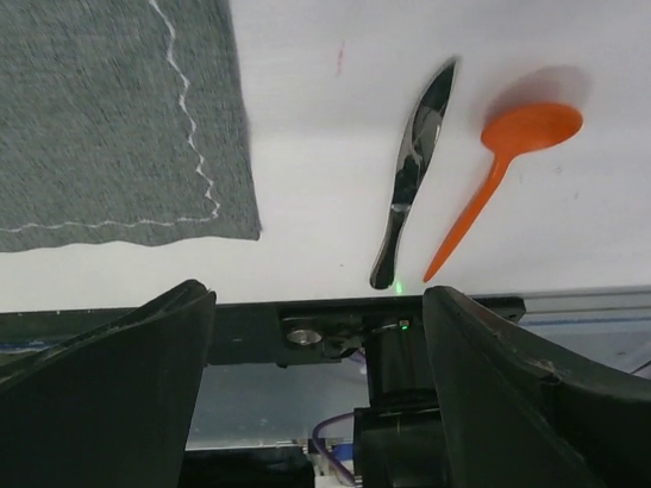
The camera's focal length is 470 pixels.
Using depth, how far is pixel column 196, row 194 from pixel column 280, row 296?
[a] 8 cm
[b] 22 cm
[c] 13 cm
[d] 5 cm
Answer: [c] 13 cm
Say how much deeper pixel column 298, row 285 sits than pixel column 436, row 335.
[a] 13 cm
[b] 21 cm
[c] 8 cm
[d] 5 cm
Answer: [b] 21 cm
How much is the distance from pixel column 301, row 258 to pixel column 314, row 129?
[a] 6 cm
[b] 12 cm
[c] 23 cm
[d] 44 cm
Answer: [b] 12 cm
